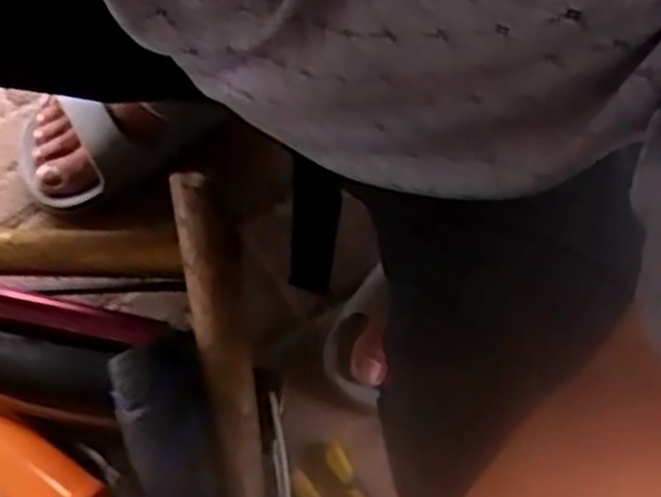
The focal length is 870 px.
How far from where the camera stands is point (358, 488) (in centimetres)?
63.2

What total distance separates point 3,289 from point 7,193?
110mm

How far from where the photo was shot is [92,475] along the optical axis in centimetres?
59.8

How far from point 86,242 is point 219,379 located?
5.58 inches

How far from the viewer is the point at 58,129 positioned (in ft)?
2.352

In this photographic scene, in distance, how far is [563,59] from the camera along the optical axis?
23.7cm

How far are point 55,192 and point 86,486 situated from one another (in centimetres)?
24.2

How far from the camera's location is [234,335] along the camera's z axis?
596mm

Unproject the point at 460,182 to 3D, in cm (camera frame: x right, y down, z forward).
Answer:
(5.3, -2.7, 35.8)

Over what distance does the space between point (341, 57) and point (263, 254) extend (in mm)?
449

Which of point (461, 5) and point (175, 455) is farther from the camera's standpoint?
point (175, 455)

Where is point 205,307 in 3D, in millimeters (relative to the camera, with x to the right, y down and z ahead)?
(-85, 40, 591)

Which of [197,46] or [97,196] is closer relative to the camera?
[197,46]

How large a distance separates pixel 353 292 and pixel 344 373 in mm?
71

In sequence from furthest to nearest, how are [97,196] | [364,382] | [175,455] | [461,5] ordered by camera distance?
1. [97,196]
2. [364,382]
3. [175,455]
4. [461,5]

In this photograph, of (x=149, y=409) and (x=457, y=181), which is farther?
(x=149, y=409)

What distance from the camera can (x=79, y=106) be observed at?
691mm

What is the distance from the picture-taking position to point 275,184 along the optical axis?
0.739m

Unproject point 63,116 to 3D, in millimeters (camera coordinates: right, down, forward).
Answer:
(-219, -108, 717)

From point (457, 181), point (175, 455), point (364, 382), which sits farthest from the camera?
point (364, 382)

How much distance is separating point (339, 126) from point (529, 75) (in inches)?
4.26

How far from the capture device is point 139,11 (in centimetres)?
30.9

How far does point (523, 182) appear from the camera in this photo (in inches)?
12.57
